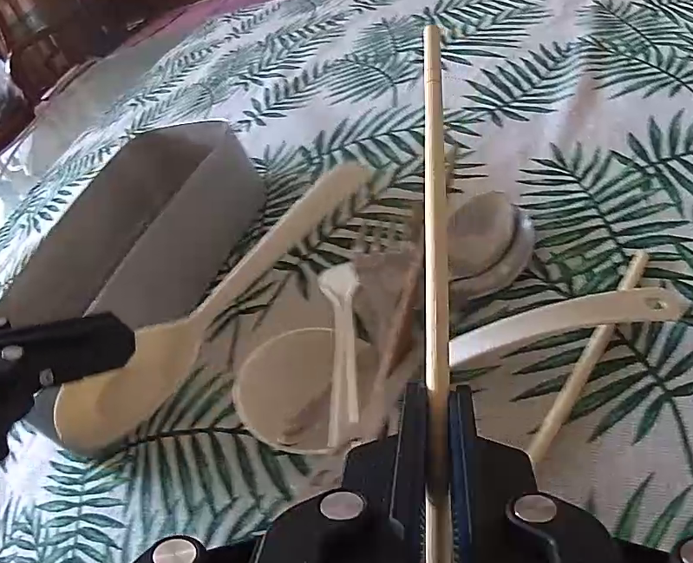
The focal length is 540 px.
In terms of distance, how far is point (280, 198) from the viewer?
328mm

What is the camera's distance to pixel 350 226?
28.4cm

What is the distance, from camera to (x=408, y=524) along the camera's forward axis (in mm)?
77

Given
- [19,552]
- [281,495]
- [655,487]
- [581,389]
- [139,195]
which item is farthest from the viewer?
[139,195]

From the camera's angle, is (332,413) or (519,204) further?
(519,204)

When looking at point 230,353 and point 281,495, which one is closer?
point 281,495

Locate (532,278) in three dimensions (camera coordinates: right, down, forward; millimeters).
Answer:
(78, -1, 216)

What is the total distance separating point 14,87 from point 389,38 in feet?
5.693

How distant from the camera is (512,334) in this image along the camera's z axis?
175mm

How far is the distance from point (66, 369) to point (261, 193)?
0.633ft

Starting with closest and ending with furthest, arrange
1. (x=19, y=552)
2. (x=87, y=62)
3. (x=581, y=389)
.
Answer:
(x=581, y=389) → (x=19, y=552) → (x=87, y=62)

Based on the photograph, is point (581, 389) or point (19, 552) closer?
point (581, 389)

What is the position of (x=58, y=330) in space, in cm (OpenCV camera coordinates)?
(-9.8, 1.6, 16.2)

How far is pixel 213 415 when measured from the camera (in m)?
0.237

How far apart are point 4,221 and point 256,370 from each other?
1.789 ft

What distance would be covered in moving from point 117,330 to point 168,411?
8.6 cm

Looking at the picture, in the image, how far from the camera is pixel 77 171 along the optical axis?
543 millimetres

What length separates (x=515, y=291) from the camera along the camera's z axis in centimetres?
21.5

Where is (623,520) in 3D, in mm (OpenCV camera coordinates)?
(84, 77, 140)

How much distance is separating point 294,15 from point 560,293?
53.7cm

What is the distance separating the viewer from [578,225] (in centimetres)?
22.4

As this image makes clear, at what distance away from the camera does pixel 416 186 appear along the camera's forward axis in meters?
0.281

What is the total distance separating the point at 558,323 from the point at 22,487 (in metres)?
0.303
